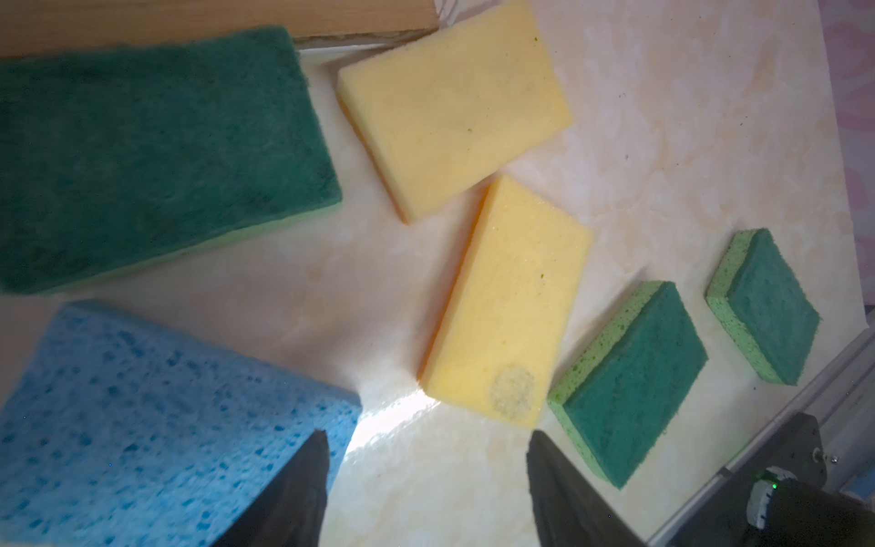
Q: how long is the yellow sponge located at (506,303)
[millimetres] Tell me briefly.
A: Roughly 112 millimeters at its longest.
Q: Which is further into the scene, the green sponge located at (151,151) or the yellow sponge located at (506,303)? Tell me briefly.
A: The yellow sponge is the farther one.
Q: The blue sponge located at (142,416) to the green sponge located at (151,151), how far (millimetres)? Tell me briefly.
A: roughly 92 millimeters
